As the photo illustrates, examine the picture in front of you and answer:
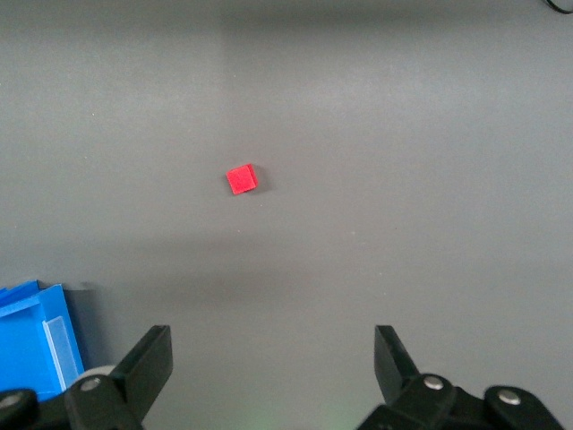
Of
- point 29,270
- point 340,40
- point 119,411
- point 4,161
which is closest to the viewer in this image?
point 119,411

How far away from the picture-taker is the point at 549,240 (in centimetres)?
57.4

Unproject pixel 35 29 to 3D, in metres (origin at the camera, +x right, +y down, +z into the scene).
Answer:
(-0.379, -0.280, 0.514)

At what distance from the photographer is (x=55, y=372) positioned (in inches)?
23.11

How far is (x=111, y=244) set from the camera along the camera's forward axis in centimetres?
58.2

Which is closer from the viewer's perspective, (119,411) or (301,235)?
(119,411)

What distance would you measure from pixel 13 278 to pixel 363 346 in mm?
628

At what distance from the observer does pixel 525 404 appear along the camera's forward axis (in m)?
0.092

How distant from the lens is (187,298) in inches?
23.63

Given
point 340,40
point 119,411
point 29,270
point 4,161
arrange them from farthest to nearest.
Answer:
point 29,270, point 4,161, point 340,40, point 119,411

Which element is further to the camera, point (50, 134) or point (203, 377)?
point (203, 377)

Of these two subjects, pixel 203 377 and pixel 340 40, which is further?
pixel 203 377

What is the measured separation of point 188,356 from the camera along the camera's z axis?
621 millimetres

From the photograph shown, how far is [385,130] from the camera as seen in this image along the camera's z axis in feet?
1.771

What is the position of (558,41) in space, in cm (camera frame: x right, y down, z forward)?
(39.8, -25.8, 50.9)

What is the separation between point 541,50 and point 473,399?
1.969 ft

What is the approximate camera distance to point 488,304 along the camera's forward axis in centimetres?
59.9

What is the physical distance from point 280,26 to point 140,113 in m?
0.253

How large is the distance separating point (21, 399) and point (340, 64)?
53.1 cm

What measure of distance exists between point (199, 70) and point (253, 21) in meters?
0.109

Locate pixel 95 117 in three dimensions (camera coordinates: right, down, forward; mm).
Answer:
(-304, -155, 540)

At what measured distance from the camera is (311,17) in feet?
1.669

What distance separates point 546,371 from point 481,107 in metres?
0.492
